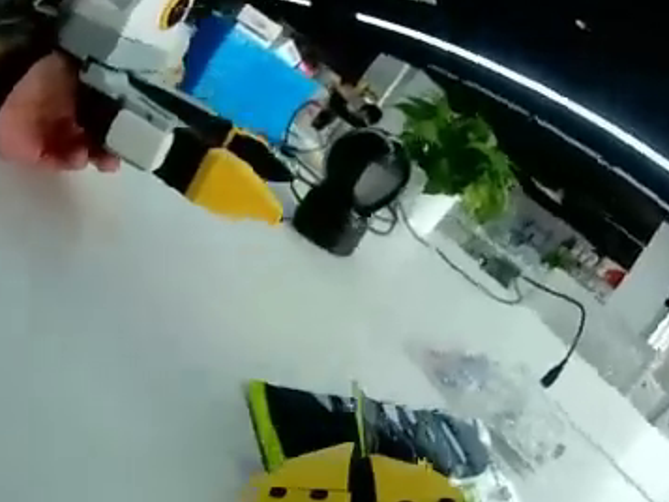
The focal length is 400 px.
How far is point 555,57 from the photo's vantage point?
3040mm

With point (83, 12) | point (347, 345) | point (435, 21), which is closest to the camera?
point (83, 12)

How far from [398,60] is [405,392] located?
6.04 m

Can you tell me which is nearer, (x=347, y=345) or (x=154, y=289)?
(x=154, y=289)

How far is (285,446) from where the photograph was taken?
157mm

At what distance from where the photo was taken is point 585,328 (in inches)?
37.71

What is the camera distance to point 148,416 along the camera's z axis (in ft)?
0.45

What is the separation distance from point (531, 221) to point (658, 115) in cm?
304.9

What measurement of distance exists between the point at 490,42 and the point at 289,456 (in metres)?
4.63

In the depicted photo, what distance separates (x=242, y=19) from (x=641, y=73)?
3.24m

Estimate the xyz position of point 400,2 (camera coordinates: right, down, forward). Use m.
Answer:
(0.729, -3.121, 4.231)

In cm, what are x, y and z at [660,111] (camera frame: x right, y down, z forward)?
(271.5, -123.4, 237.3)

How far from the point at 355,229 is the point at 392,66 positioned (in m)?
5.82

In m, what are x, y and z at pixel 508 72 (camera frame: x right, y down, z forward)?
(1.880, -2.019, 3.791)

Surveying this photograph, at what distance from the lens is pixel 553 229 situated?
5.20 metres

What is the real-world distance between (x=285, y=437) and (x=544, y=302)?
3.620 ft

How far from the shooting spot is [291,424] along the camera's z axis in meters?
0.17

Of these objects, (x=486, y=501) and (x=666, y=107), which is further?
(x=666, y=107)

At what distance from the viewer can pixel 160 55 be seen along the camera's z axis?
209mm

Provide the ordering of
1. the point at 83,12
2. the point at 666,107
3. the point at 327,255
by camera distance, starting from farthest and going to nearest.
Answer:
the point at 666,107, the point at 327,255, the point at 83,12

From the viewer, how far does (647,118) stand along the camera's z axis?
8.586ft

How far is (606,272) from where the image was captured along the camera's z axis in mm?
4723

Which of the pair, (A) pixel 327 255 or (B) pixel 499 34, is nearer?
(A) pixel 327 255
